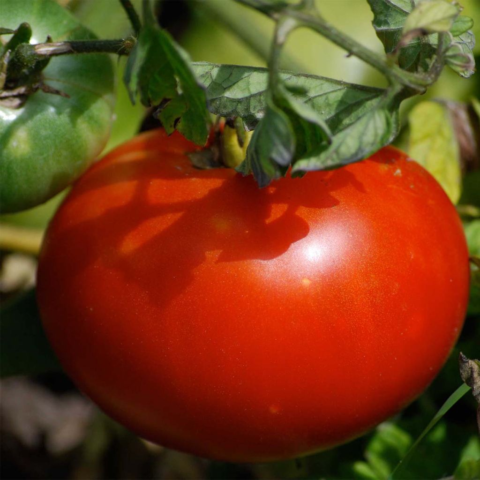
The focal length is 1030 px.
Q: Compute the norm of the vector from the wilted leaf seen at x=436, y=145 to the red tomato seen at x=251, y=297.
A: 9.4 centimetres
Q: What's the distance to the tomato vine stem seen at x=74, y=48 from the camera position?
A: 19.7 centimetres
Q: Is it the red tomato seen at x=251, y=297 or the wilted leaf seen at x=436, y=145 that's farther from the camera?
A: the wilted leaf
